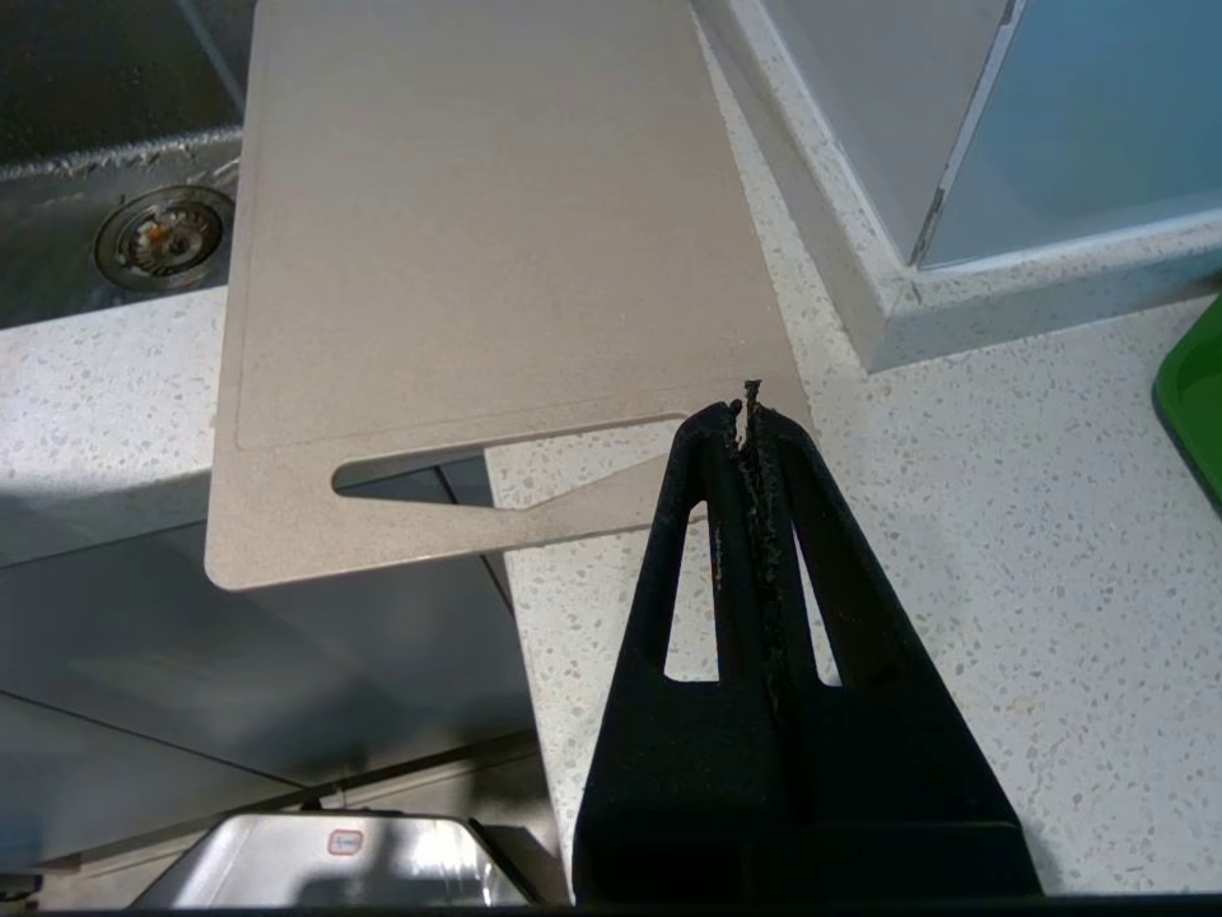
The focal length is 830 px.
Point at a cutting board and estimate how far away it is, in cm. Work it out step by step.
Location: (480, 217)
Endpoints: (228, 295), (774, 295)
Span in pixels = 774 − 228 = 546 px
Real span ≈ 25.3 cm
Distance = focal length × real span ÷ span in pixels = 830 × 25.3 ÷ 546 = 38.5 cm
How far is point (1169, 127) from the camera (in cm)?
29.0
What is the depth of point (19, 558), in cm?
37.2
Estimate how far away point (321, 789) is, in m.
1.056
